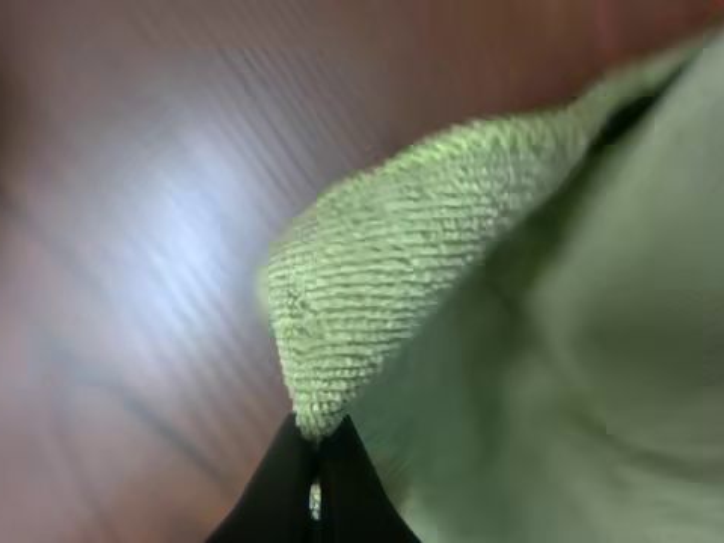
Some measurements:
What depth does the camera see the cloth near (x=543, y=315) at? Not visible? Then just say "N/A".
That's 0.164 m.

